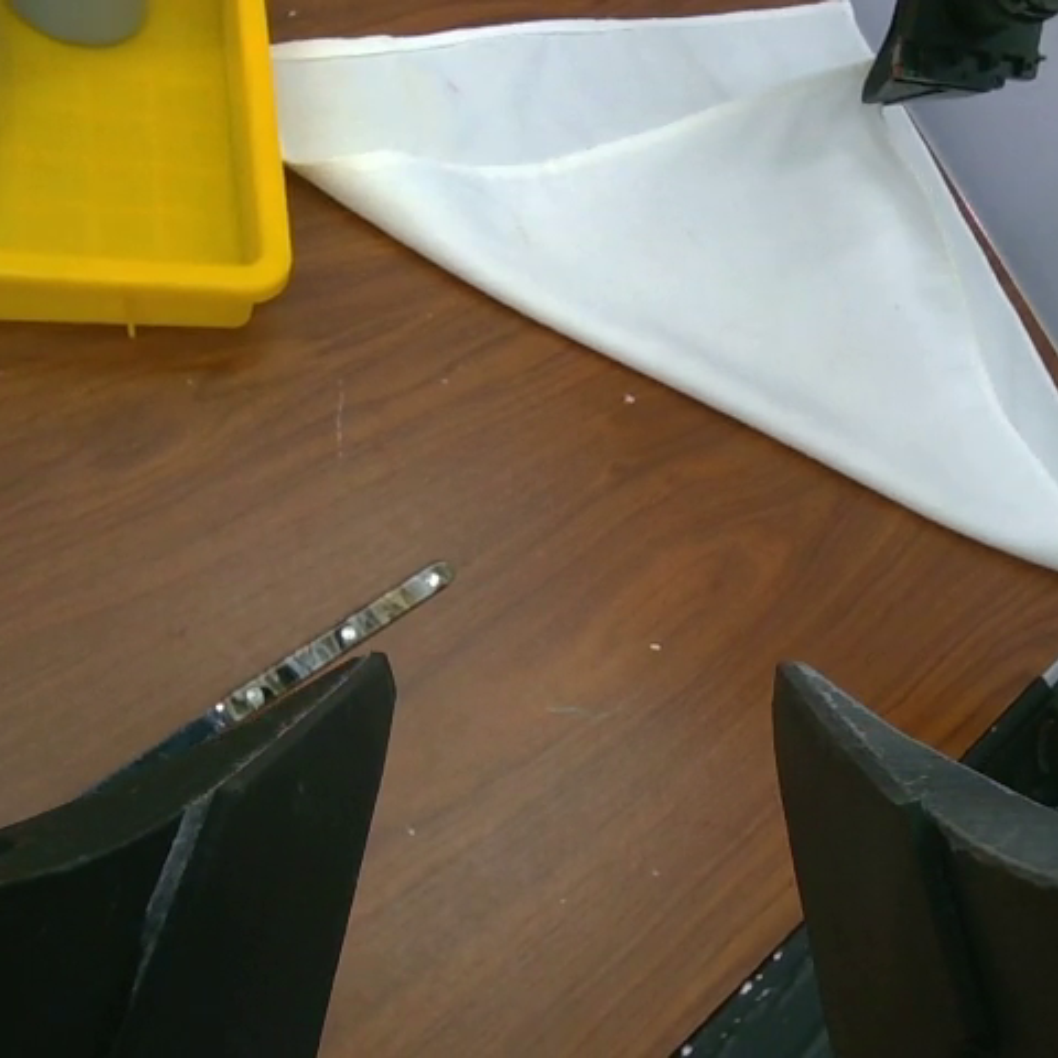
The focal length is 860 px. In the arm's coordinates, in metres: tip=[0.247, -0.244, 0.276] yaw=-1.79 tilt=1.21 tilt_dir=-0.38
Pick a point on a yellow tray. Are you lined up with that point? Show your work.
Yellow tray: pixel (95, 186)
Spot straight below the gripper: (367, 771)
Gap right in the image ≈ -0.148 m
Gap up in the image ≈ 0.256 m
Image right, in the arm's axes = (cos(yaw), sin(yaw)) = (cos(-1.79), sin(-1.79)) = (-0.217, -0.976)
Image up, in the arm's axes = (-sin(yaw), cos(yaw)) = (0.976, -0.217)
Move = gap right × image right + gap up × image up = -0.148 × (-0.217, -0.976) + 0.256 × (0.976, -0.217) = (0.282, 0.089) m
Target = tip + move = (0.247, -0.244) + (0.282, 0.089) = (0.529, -0.155) m
Length of the move = √(0.282² + 0.089²) = 0.296 m
Lined up (within 0.02 m)? 0.296 ≥ 0.02, so no
